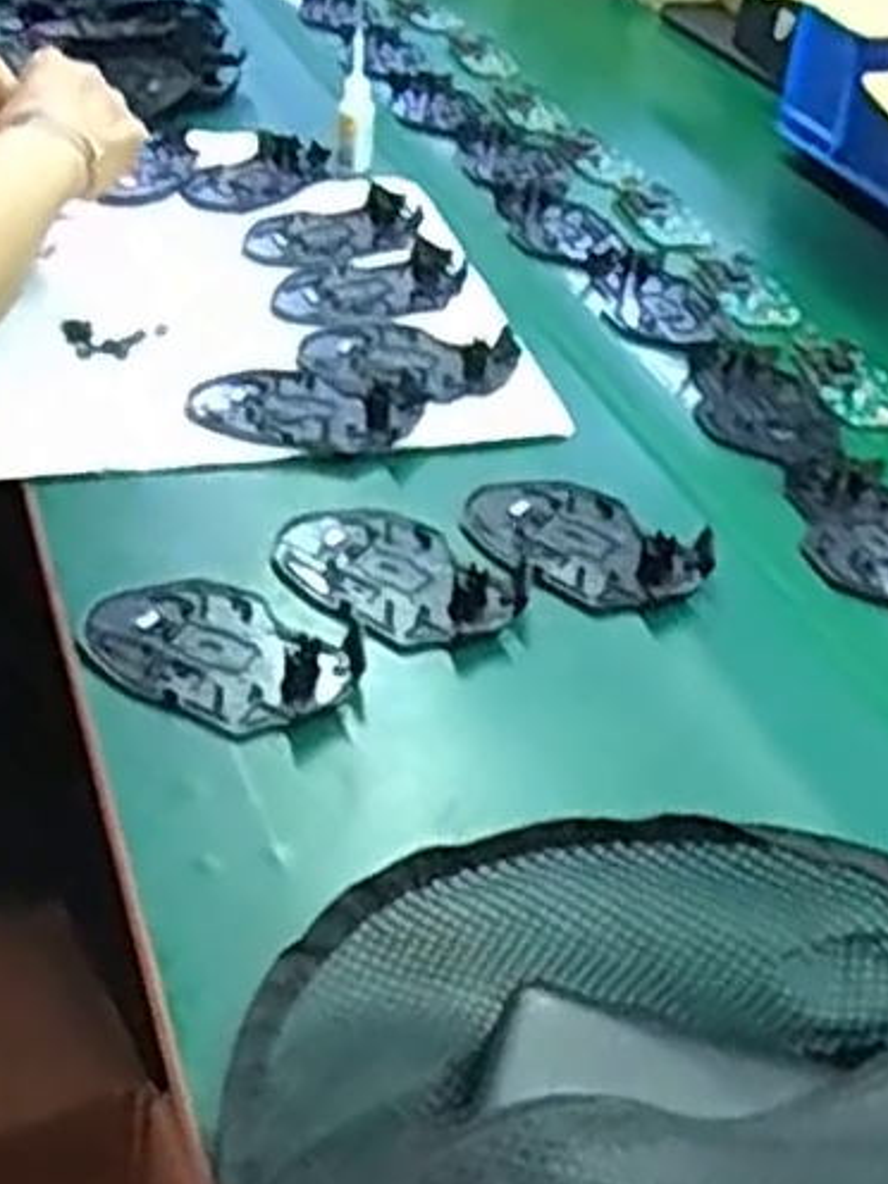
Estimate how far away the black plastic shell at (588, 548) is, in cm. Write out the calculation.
Edges: (463, 505), (702, 587)
Real size ~ 11.5 cm
Size in pixels = sqrt((702 - 463)**2 + (587 - 505)**2) = 253 px
Focal length ~ 1570 px
Distance = focal length * real size / size in pixels = 1570 * 11.5 / 253 = 71.4 cm
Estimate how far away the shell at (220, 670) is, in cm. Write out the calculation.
Edges: (86, 613), (348, 700)
Real size ~ 11.3 cm
Size in pixels = sqrt((348 - 86)**2 + (700 - 613)**2) = 276 px
Distance = focal length * real size / size in pixels = 1570 * 11.3 / 276 = 64.3 cm
